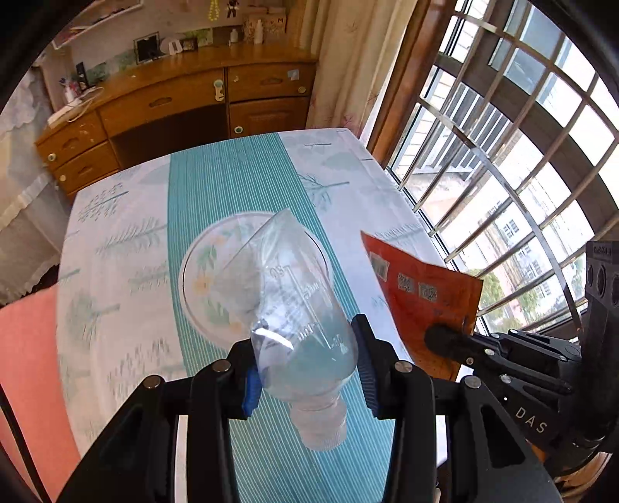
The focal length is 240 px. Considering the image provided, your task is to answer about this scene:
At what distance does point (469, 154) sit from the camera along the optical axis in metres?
0.566

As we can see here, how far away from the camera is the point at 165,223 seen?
315mm

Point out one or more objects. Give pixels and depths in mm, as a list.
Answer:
- printed cloth tablecloth [128,248]: 286 mm
- varnished wooden cabinet [174,105]: 608 mm

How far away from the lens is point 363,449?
0.701 feet

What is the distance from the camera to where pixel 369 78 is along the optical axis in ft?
1.673

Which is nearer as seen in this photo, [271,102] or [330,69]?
[330,69]

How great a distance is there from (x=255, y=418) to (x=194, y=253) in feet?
0.740

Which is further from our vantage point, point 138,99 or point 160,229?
point 138,99

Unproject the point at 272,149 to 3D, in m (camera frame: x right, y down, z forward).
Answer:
(-0.070, -0.215, 0.421)

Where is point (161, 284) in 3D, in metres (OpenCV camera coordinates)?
(-0.196, 0.031, 0.272)

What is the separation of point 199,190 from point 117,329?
9.88 inches

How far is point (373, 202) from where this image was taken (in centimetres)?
39.3

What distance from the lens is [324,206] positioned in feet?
1.215

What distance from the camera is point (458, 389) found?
6.5 centimetres

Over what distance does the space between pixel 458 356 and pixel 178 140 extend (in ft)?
3.350

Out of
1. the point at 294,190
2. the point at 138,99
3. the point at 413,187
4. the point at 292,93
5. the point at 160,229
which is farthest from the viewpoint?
the point at 413,187

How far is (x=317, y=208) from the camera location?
36.7 centimetres

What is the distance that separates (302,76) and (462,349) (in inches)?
37.83
